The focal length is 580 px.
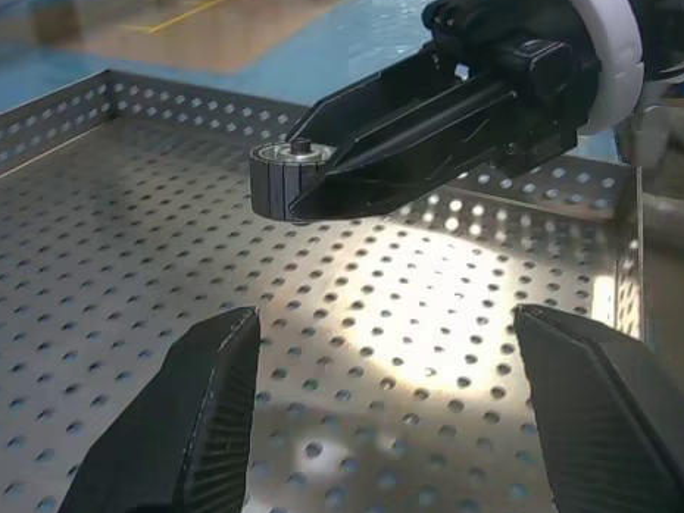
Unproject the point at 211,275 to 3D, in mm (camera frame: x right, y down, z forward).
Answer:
(-69, 10, 303)

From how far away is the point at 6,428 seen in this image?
0.219m

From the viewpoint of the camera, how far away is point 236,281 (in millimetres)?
300

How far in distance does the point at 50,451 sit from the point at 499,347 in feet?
0.625

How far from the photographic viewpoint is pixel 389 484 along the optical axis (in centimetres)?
20.1

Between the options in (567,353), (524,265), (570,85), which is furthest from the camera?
(524,265)

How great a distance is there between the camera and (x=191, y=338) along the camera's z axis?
0.087 meters

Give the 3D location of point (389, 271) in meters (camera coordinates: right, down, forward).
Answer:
(0.025, 0.008, 0.310)

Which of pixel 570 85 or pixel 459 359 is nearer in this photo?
pixel 570 85

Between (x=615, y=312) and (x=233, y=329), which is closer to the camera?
(x=233, y=329)

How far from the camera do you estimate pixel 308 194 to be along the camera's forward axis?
0.549 feet

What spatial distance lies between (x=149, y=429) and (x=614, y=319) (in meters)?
0.259

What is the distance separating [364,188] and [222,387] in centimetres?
10.0

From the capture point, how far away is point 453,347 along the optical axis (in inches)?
10.25

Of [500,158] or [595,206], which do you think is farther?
[595,206]

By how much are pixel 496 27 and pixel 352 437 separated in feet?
0.496

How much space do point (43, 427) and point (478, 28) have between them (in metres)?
0.214

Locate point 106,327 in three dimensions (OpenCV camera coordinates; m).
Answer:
(-0.111, 0.033, 0.267)

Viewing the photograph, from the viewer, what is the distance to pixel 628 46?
0.587 ft

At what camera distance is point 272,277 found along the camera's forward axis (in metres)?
0.303

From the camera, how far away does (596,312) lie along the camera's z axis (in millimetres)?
280

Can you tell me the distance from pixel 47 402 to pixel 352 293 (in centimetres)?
14.7

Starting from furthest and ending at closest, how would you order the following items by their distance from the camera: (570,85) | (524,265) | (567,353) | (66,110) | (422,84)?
(66,110) → (524,265) → (422,84) → (570,85) → (567,353)
